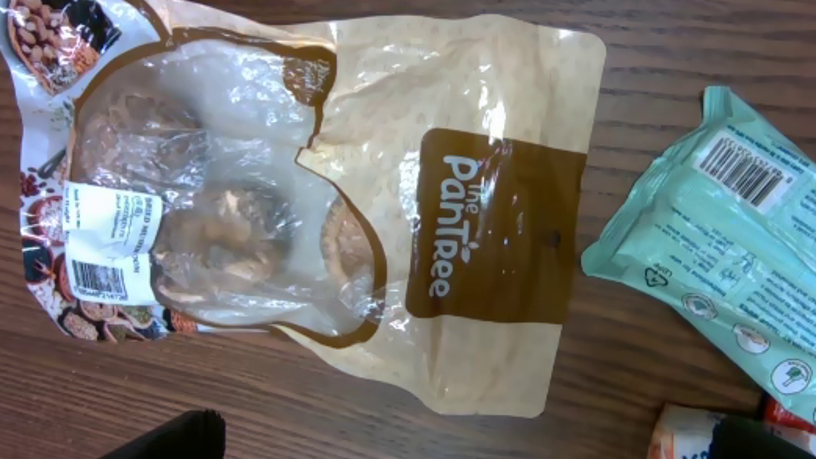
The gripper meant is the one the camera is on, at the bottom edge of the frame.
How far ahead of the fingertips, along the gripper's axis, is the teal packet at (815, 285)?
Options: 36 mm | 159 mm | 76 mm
76 mm
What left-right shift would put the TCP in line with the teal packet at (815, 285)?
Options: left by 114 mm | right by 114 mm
right by 114 mm
